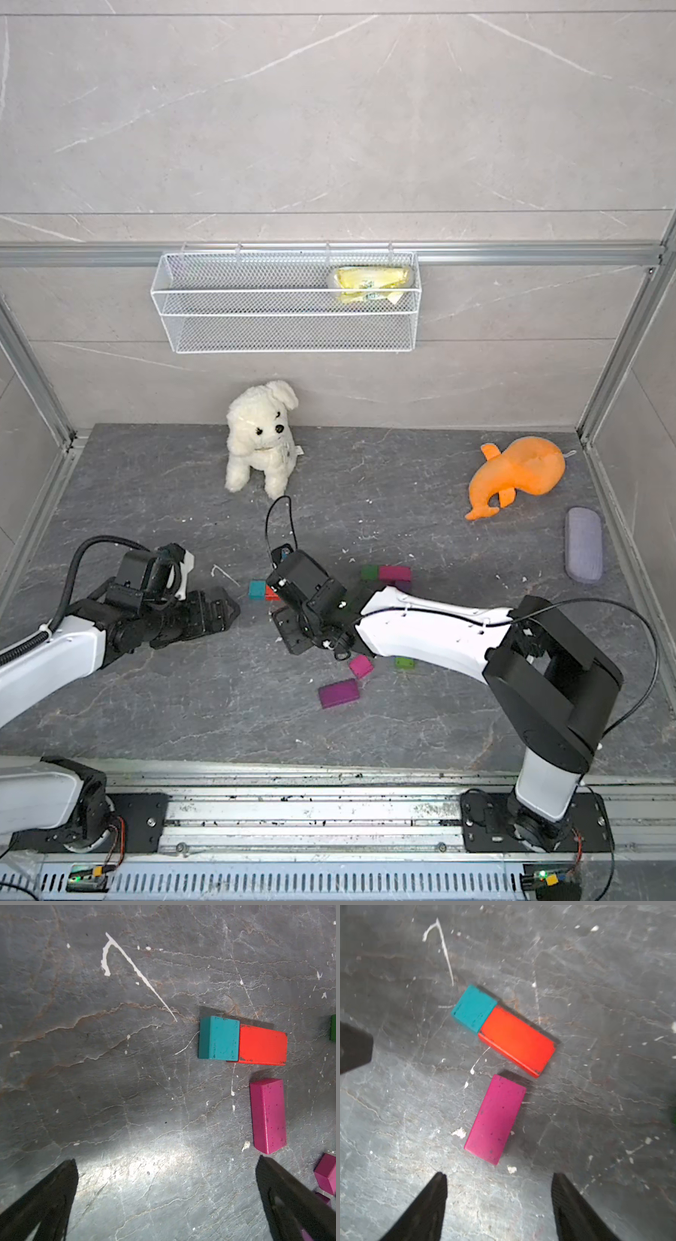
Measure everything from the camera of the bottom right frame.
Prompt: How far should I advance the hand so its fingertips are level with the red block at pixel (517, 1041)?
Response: ~85 mm.

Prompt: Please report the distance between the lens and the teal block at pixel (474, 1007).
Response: ~159 mm.

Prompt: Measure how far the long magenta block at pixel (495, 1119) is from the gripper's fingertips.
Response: ~55 mm.

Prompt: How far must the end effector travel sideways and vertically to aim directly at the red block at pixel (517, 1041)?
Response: 12 mm to the right, 41 mm up.

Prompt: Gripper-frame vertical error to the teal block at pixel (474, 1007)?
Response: 63 mm up.

